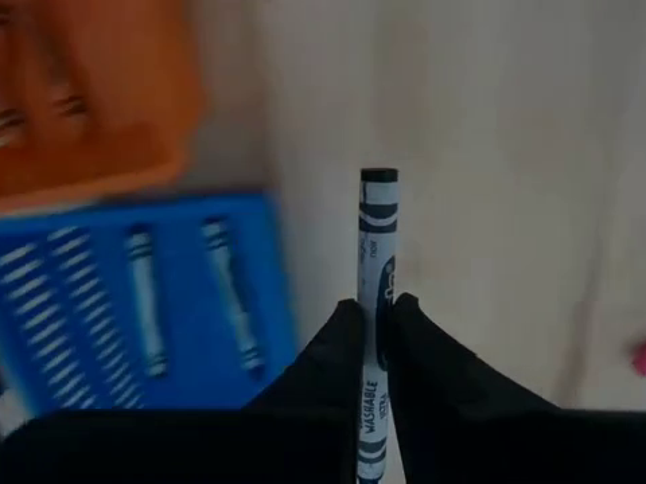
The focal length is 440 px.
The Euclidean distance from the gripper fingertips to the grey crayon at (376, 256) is 2.0 centimetres.
